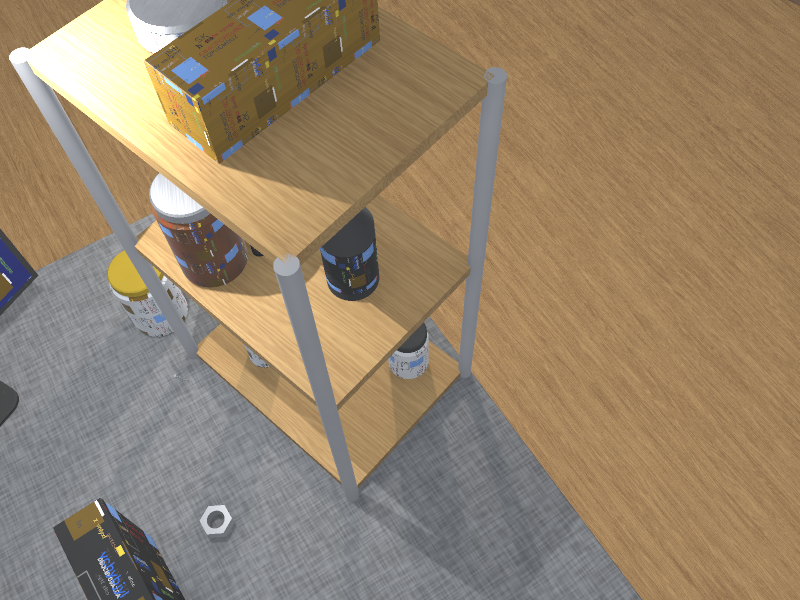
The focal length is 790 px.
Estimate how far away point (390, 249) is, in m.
0.944
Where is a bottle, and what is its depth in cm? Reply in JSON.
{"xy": [352, 259], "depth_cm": 83.4}
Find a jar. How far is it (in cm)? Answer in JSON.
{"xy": [196, 236], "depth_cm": 82.9}
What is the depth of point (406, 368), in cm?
114.4
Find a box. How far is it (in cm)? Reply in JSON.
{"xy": [256, 65], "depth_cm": 59.6}
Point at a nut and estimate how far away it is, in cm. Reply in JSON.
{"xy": [210, 515], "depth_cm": 109.3}
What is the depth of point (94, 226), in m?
2.456
